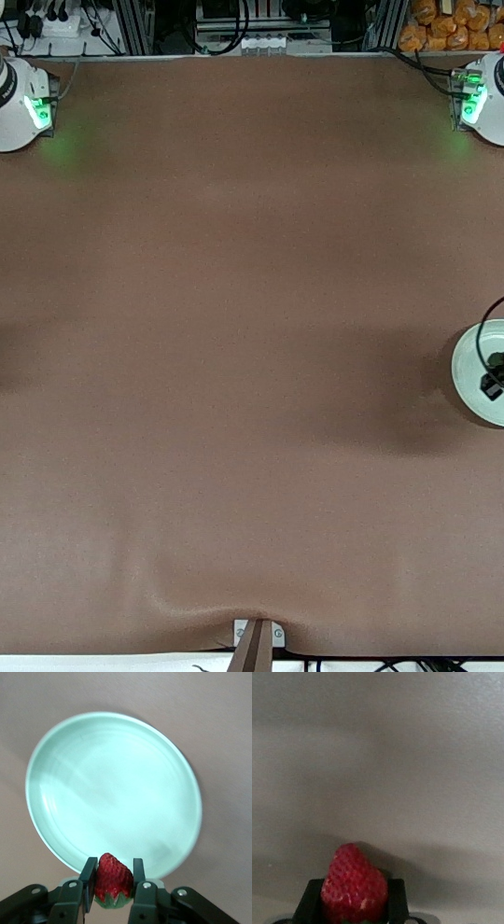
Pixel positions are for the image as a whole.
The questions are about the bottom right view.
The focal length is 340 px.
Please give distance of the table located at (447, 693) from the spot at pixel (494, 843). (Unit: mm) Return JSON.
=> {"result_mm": 67}
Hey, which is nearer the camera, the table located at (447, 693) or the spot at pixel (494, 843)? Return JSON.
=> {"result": "table located at (447, 693)"}
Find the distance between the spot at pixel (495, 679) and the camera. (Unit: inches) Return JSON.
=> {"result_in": 4.9}
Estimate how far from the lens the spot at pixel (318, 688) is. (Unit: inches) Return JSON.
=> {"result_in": 5.1}
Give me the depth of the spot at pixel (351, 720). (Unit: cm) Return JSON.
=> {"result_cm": 13.3}
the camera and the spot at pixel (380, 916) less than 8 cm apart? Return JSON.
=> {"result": false}
